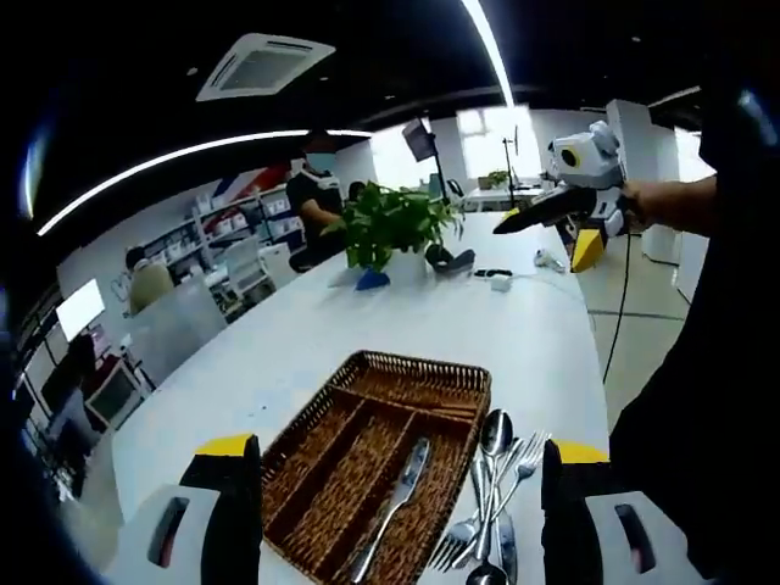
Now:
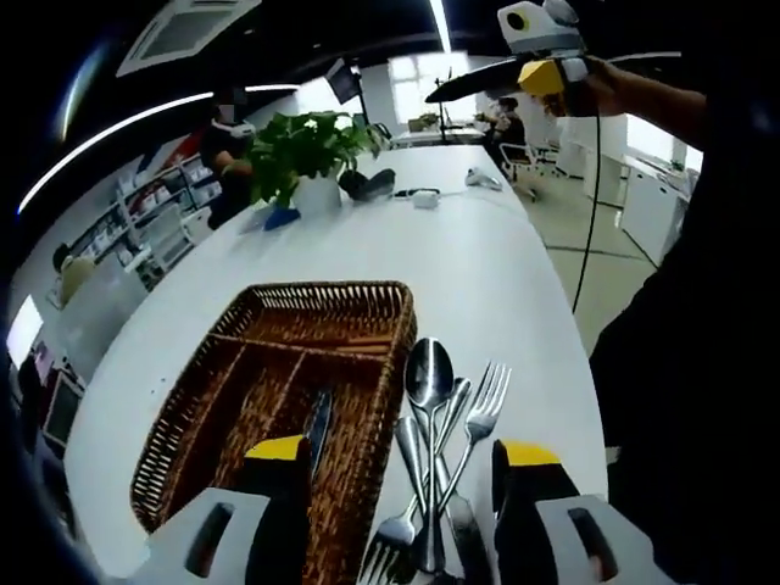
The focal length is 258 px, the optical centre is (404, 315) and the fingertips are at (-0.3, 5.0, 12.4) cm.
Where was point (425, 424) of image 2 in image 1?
[490, 465]
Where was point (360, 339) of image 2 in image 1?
[450, 404]
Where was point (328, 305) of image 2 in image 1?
[426, 376]
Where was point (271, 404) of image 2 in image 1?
[379, 443]
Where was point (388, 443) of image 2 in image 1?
[465, 475]
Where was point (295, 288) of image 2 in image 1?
[402, 359]
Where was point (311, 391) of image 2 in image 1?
[411, 437]
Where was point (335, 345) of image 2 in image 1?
[431, 407]
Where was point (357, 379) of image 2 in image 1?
[445, 432]
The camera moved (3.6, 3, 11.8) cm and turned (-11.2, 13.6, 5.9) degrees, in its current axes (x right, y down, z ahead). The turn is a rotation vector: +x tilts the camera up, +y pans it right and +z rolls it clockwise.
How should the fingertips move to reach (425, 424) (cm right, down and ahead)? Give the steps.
In image 1: (490, 465)
Lens distortion: too large to triangulate
Estimated depth ≈ 20.4 cm
Right of the camera ≈ 1.8 cm
Down from the camera ≈ 9.2 cm
From the fingertips = (right, down, depth) − fingertips = (1.8, 9.2, 20.4) − (-0.3, 5.0, 12.4) = (2.1, 4.2, 8.0) cm
Between the fingers? no
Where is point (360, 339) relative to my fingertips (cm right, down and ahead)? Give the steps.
In image 1: (450, 404)
Lens distortion: too large to triangulate
Estimated depth ≈ 27.6 cm
Right of the camera = (x − centre x) × depth ÷ focal length = (360 − 404) × 27.6 ÷ 258 = -4.7 cm
Down from the camera = (y − centre y) × depth ÷ focal length = (339 − 315) × 27.6 ÷ 258 = 2.6 cm
From the fingertips = (right, down, depth) − fingertips = (-4.7, 2.6, 27.6) − (-0.3, 5.0, 12.4) = (-4.4, -2.4, 15.2) cm
Between the fingers? no
